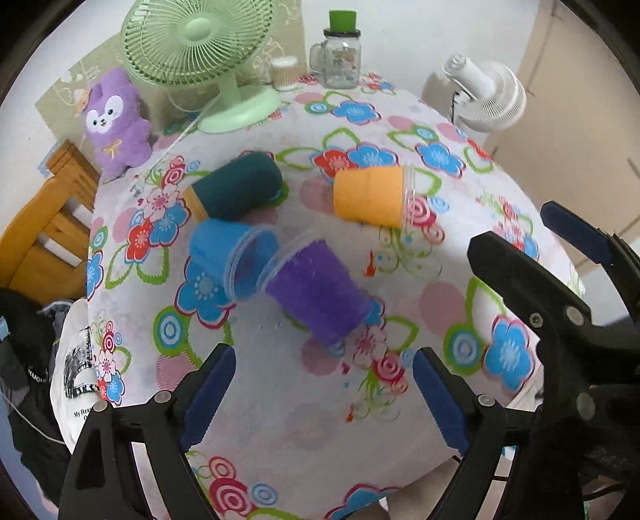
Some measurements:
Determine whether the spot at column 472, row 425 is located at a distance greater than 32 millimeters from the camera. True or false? True.
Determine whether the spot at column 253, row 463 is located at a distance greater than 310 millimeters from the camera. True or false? False.
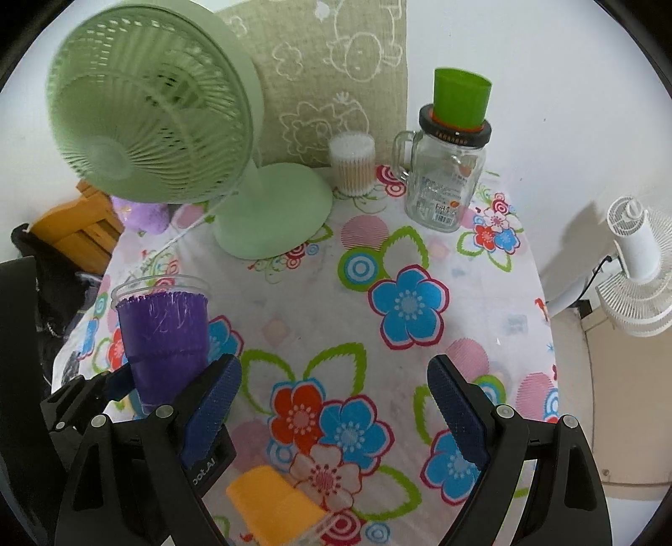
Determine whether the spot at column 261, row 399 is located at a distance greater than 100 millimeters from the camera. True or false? True.
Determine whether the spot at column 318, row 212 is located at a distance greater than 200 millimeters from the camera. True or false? True.
